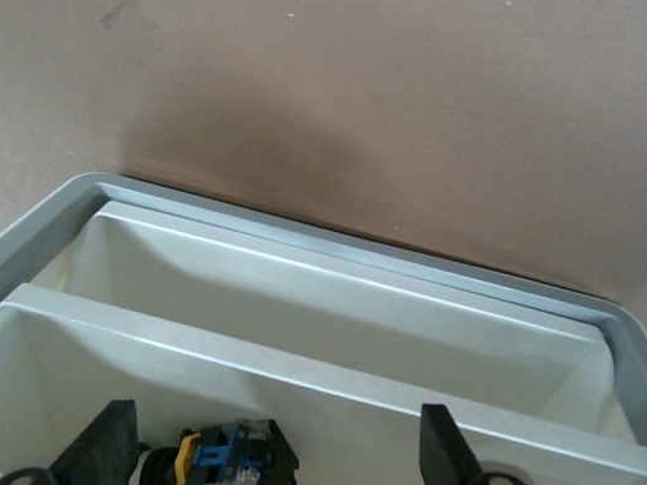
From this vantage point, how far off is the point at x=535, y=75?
18.9 cm
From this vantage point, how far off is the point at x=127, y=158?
24.2 cm
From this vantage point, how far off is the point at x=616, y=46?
17.9 cm
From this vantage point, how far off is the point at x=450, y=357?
24.4 cm
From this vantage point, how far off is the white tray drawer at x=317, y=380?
17.1 cm
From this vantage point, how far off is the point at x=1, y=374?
17.8 cm
